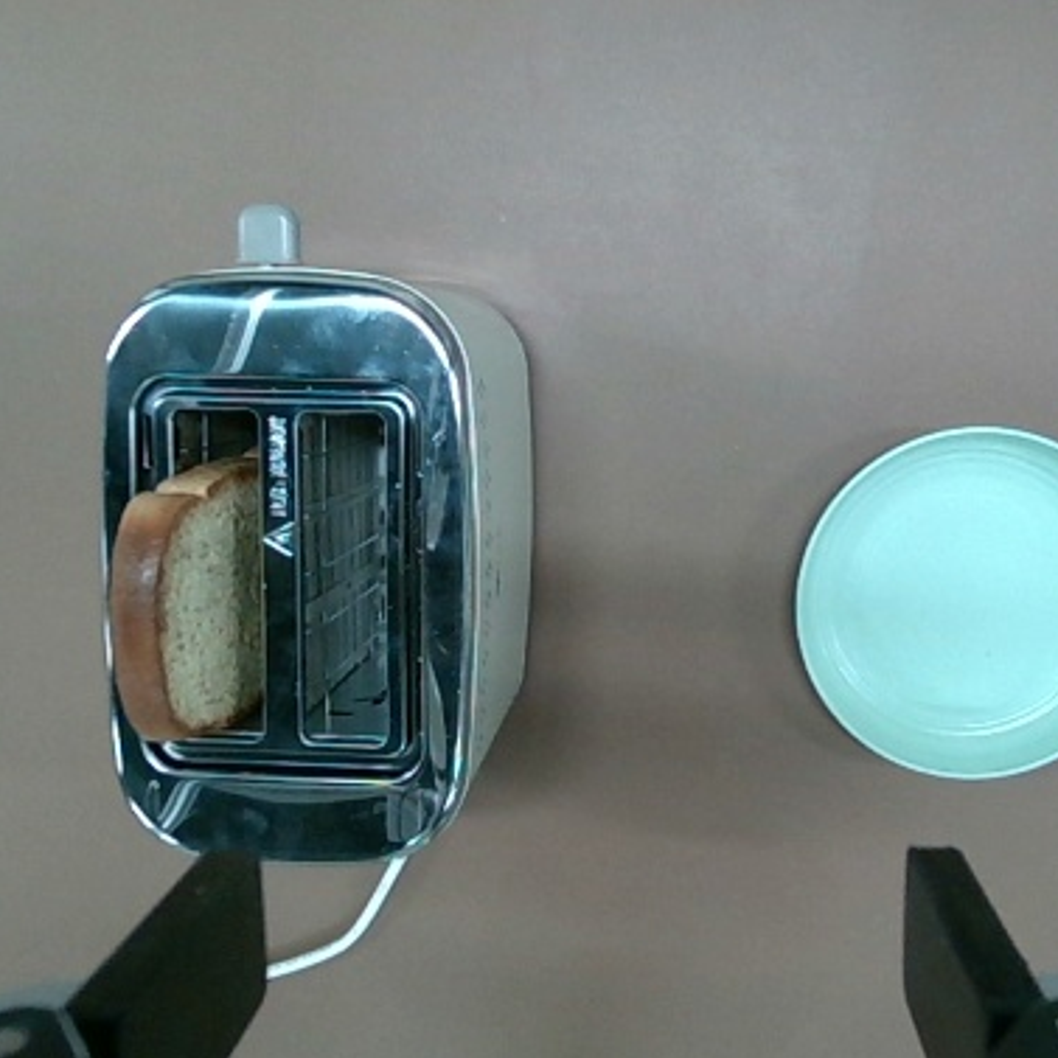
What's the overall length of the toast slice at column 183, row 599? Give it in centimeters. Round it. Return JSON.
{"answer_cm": 10}
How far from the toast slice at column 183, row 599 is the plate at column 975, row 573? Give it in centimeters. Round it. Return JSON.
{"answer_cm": 41}
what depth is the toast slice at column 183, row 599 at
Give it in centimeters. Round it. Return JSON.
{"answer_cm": 41}
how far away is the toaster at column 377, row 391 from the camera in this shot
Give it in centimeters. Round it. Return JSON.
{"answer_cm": 43}
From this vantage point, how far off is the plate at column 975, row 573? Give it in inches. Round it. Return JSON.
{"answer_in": 24}
